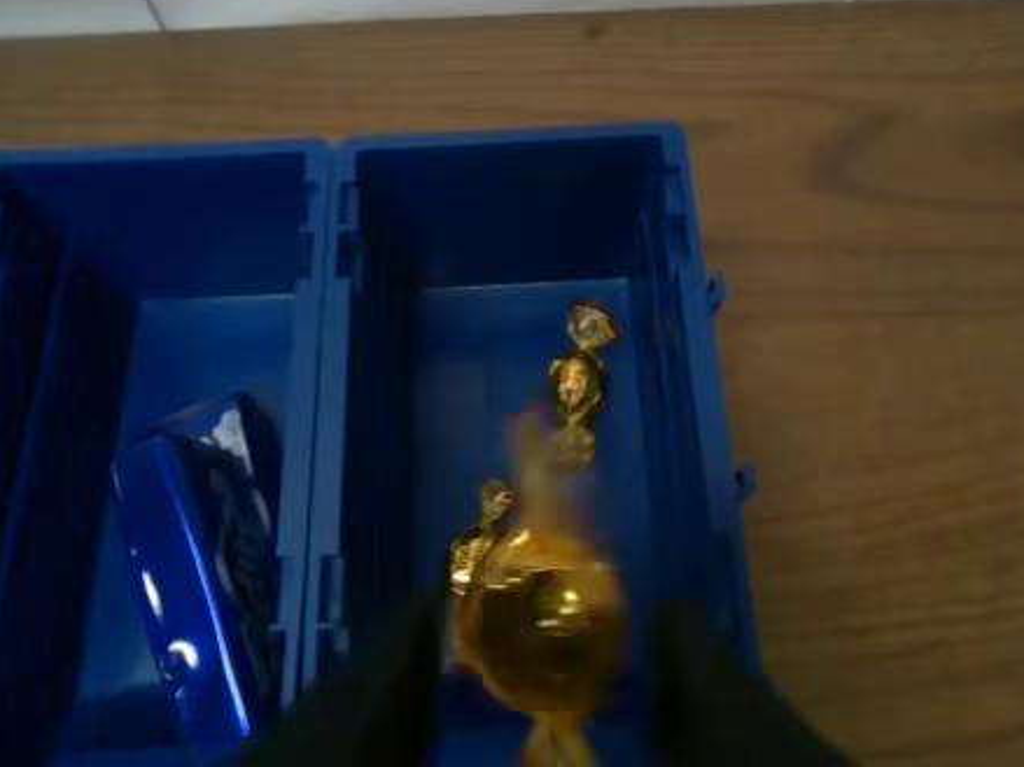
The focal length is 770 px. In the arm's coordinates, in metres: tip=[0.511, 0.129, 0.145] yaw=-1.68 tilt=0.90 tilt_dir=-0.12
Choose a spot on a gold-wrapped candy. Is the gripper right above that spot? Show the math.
Gold-wrapped candy: at (539, 604)
Going straight down, the gripper lands at: (555, 589)
Offset right in the picture ≈ -0.002 m
Offset up in the picture ≈ -0.003 m
Picture right, in the arm's axes = (cos(yaw), sin(yaw)) = (cos(-1.68), sin(-1.68)) = (-0.109, -0.994)
Picture up, in the arm's axes = (-sin(yaw), cos(yaw)) = (0.994, -0.109)
Move = offset right × picture right + offset up × picture up = -0.002 × (-0.109, -0.994) + (-0.003) × (0.994, -0.109) = (-0.003, 0.002) m
Goal = tip + move = (0.511, 0.129) + (-0.003, 0.002) = (0.508, 0.131) m
Distance to move = √((-0.003)² + 0.002²) = 0.004 m
Lined up (within 0.02 m)? 0.004 < 0.02, so yes
